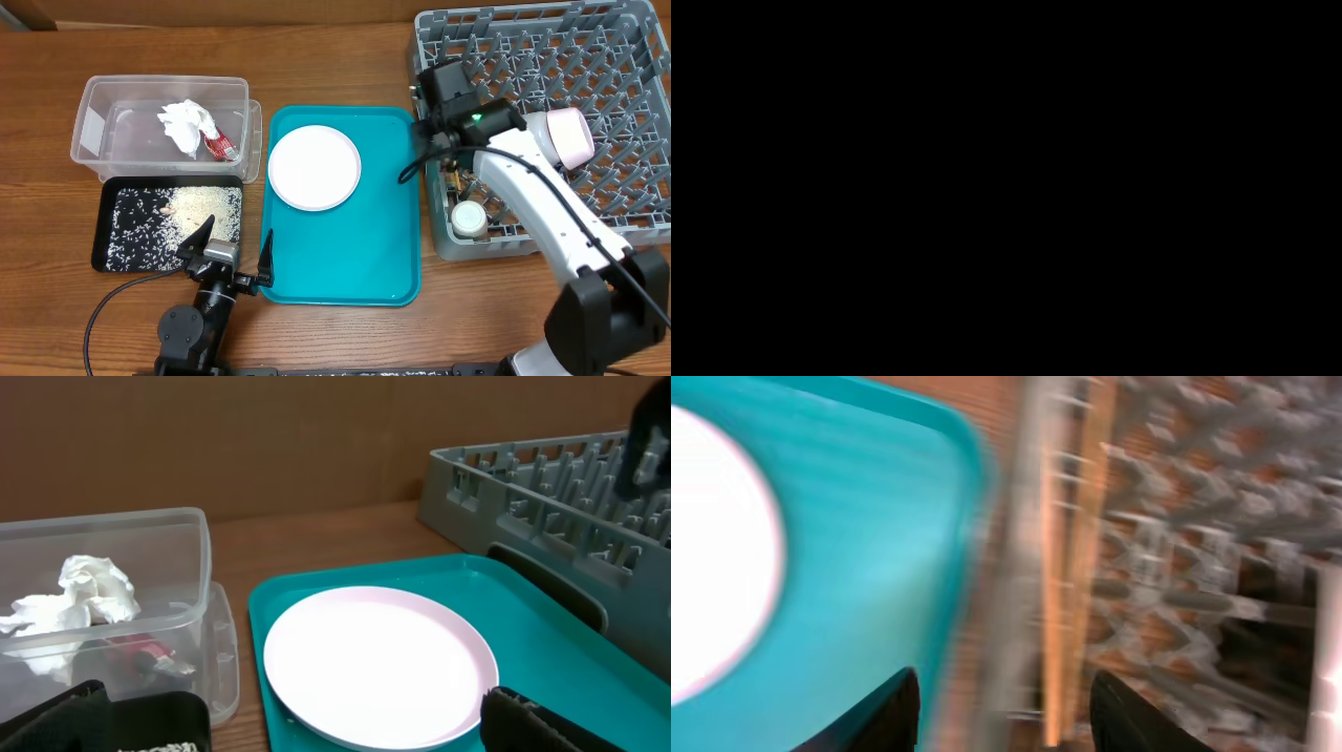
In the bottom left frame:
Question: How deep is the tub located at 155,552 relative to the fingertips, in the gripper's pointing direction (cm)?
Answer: That'd be 28.2 centimetres.

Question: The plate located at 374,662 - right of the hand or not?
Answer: yep

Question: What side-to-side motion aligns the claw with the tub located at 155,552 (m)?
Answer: Probably 0.143 metres left.

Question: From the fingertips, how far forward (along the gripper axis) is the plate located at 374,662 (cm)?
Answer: 19.1 centimetres more.

